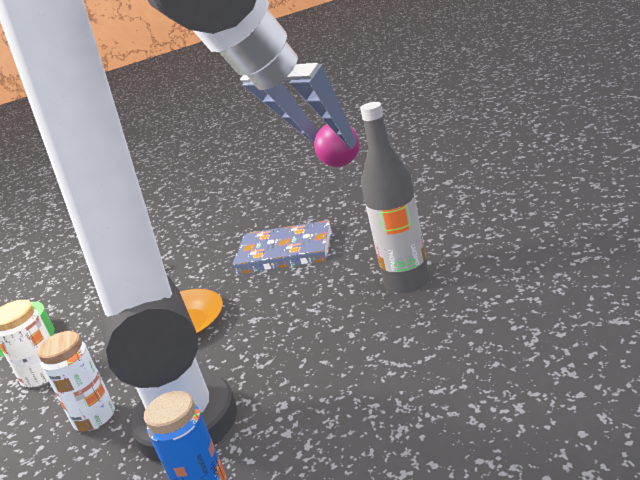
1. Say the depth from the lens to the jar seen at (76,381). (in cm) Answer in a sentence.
The image puts the jar seen at (76,381) at a depth of 96.4 centimeters.
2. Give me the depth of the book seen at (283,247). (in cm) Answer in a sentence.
The scene depth at the book seen at (283,247) is 131.6 centimeters.
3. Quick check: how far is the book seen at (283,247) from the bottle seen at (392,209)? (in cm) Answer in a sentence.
The 3D distance between the book seen at (283,247) and the bottle seen at (392,209) comes to 31.6 centimeters.
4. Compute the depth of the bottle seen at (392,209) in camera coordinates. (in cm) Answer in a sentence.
Relative to the camera, the bottle seen at (392,209) sits at a depth of 106.0 centimeters.
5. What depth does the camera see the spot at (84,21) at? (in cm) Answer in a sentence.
The distance between the lens and the spot at (84,21) is 72.2 centimeters.
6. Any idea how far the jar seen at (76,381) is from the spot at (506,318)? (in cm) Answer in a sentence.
The distance of the jar seen at (76,381) from the spot at (506,318) is about 60.3 centimeters.
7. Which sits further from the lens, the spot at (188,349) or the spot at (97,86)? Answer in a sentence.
When the spot at (97,86) and the spot at (188,349) are compared by camera distance, the farther is the spot at (188,349).
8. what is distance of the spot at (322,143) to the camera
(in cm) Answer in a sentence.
The spot at (322,143) has a depth from the camera of 87.3 centimeters.
